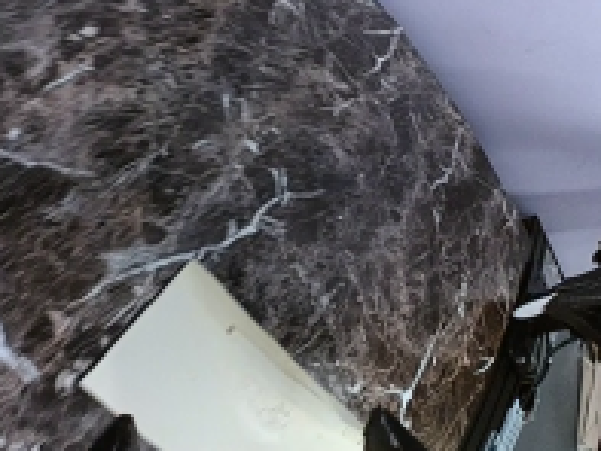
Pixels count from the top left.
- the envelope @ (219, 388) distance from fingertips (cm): 16.7
